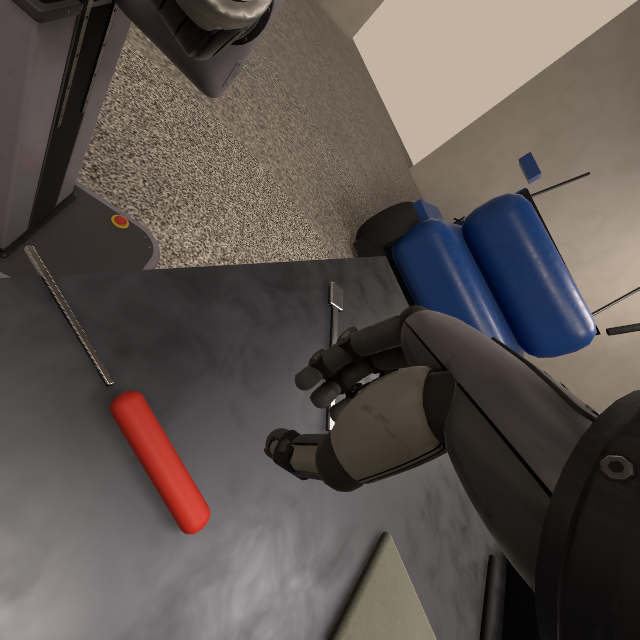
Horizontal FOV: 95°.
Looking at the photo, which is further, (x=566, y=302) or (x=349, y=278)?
(x=566, y=302)

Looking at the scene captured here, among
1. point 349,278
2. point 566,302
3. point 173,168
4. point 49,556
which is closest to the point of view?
point 49,556

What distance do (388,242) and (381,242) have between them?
56 mm

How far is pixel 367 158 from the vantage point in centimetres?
405.1

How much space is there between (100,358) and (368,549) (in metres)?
0.392

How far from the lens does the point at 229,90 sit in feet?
6.978

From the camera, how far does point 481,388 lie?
0.219ft

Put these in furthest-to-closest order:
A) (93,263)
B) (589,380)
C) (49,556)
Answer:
(589,380), (93,263), (49,556)

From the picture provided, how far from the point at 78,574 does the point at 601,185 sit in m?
6.443

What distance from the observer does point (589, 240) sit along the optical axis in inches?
180.59

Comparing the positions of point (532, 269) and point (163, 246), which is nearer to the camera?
point (163, 246)

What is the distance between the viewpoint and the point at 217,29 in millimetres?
289

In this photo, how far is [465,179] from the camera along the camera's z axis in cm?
535.8

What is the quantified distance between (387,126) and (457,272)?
510.1cm

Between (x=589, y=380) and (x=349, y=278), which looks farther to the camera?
(x=589, y=380)

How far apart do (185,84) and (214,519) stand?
7.671ft

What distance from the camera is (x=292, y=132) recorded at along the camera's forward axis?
263.2 cm

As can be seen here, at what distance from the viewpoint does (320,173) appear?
108.27 inches

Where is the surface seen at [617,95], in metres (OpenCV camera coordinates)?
(4.184, -3.158, 4.133)

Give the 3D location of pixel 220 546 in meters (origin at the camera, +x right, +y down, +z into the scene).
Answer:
(-0.089, 0.202, 0.262)

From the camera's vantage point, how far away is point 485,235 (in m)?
2.418

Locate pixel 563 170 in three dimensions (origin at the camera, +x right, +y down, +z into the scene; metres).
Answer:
(3.810, -2.339, 4.597)

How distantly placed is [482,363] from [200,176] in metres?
1.857
